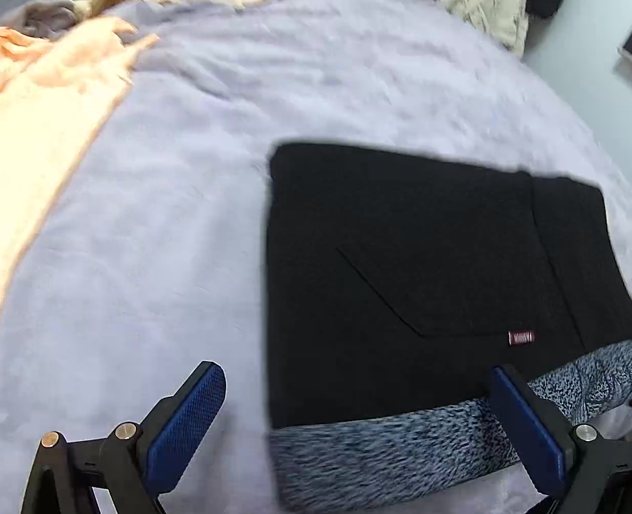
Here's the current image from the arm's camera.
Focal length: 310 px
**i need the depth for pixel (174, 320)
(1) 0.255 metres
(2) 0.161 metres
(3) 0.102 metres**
(2) 0.161 metres

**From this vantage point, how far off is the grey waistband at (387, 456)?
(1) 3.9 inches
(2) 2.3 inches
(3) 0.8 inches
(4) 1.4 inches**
(1) 3.9 inches

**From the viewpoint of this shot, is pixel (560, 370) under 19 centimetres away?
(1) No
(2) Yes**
(2) Yes

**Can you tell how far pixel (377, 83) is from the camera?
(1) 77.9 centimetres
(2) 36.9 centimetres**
(2) 36.9 centimetres

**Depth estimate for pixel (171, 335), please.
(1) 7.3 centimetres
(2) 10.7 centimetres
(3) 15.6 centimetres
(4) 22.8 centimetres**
(3) 15.6 centimetres

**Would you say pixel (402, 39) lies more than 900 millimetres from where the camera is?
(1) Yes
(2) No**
(2) No

